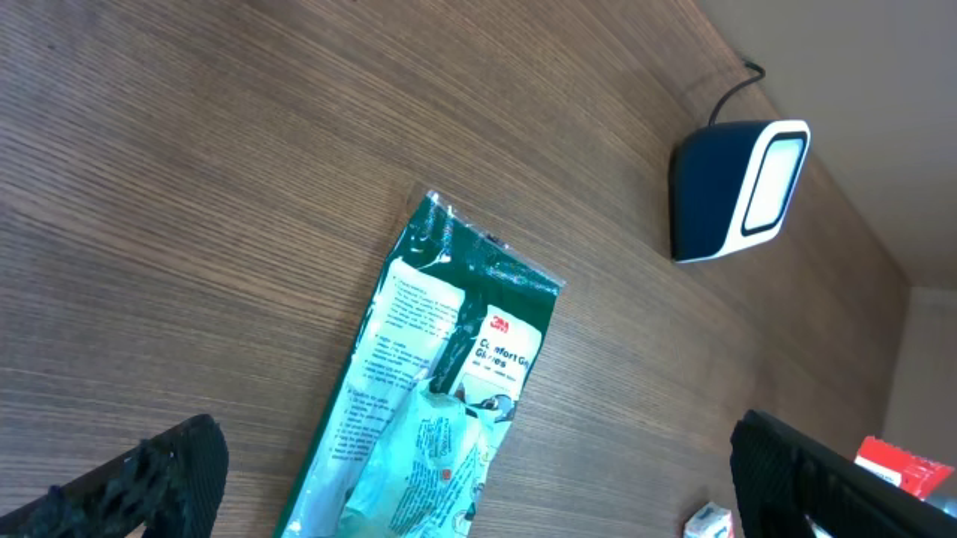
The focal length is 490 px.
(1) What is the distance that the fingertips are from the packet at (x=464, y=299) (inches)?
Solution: 8.3 inches.
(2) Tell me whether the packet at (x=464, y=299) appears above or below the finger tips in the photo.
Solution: Above.
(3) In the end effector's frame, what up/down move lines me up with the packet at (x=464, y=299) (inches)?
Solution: Down 3.1 inches.
